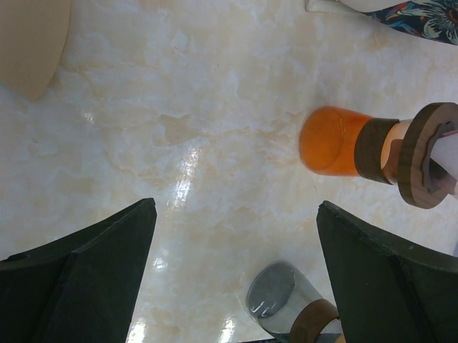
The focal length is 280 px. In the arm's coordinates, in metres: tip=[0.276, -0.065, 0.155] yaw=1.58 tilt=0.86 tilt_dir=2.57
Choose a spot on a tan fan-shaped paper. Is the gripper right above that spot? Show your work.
Tan fan-shaped paper: pixel (33, 25)
Where the gripper would land: (157, 169)
Error right in the picture ≈ -0.085 m
Error up in the picture ≈ 0.115 m
Picture right, in the arm's axes = (cos(yaw), sin(yaw)) = (cos(1.58), sin(1.58)) = (-0.009, 1.000)
Picture up, in the arm's axes = (-sin(yaw), cos(yaw)) = (-1.000, -0.009)
Move = error right * picture right + error up * picture up = -0.085 * (-0.009, 1.000) + 0.115 * (-1.000, -0.009) = (-0.114, -0.086) m
Goal = tip + move = (0.276, -0.065) + (-0.114, -0.086) = (0.162, -0.151) m
Distance to move = sqrt((-0.114)^2 + (-0.086)^2) = 0.143 m
Lined up (within 0.02 m)? 0.143 >= 0.02, so no
